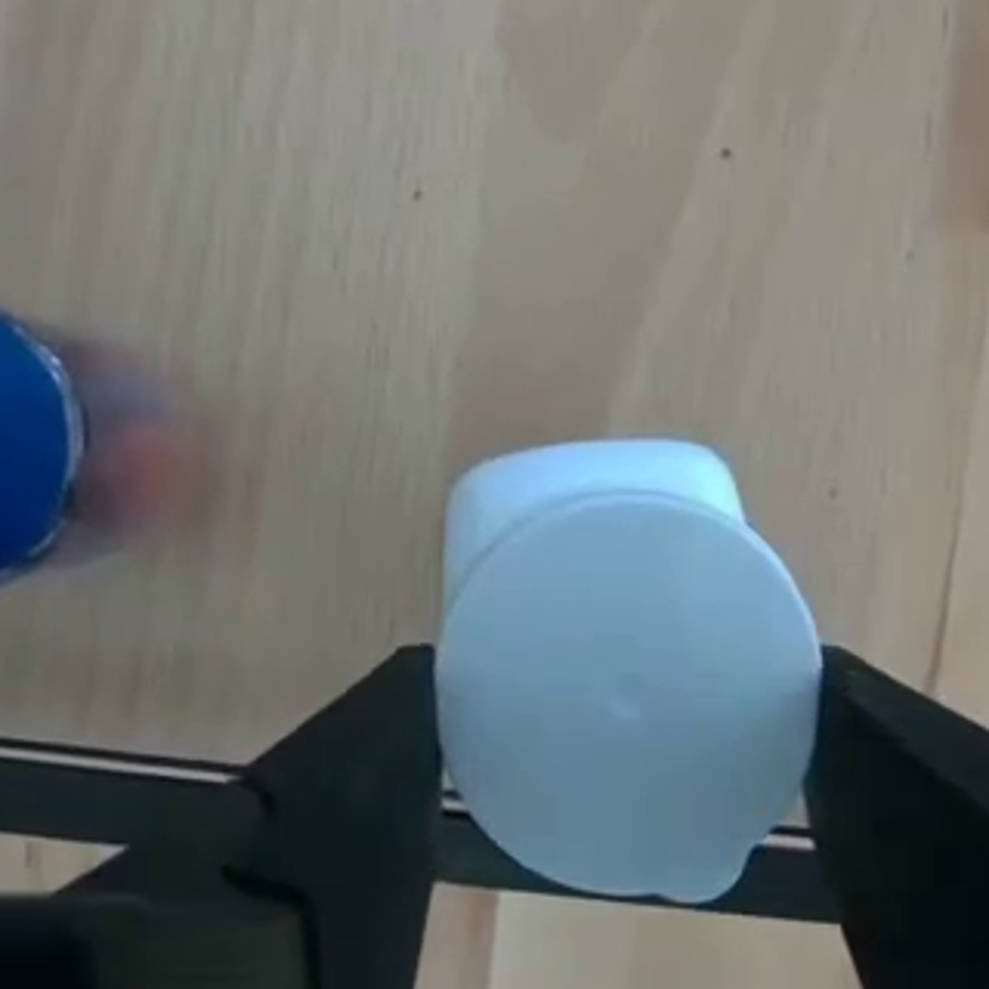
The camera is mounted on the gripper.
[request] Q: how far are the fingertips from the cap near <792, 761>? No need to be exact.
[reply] 2 cm
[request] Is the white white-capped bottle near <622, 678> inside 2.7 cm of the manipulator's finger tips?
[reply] Yes
